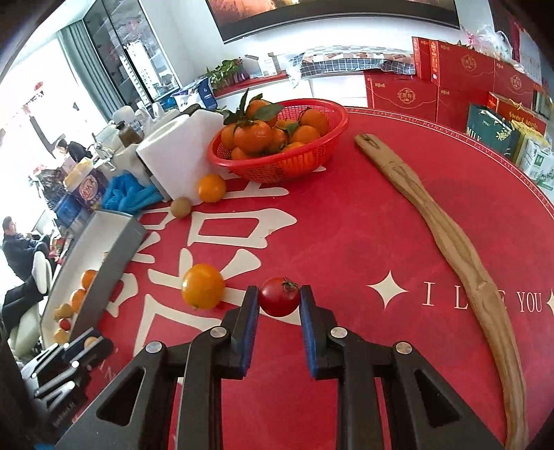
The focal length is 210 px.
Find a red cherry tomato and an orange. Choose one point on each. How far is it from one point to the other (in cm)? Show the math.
Red cherry tomato: pixel (279, 297), depth ≈ 10.7 cm
Orange: pixel (211, 188), depth ≈ 22.3 cm
Difference in the image plane ≈ 11.2 cm
Depth difference = 22.3 - 10.7 = 11.6 cm
Straight-line distance = √(difference in the image plane² + depth difference²) = √(11.2² + 11.6²) = 16.1 cm
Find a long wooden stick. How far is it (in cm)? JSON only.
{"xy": [450, 242], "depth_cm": 12.4}
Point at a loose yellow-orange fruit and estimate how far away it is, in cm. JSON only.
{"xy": [203, 286], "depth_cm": 14.4}
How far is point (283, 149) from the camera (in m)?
0.21
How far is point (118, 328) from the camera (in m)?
0.17
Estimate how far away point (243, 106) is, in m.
0.21
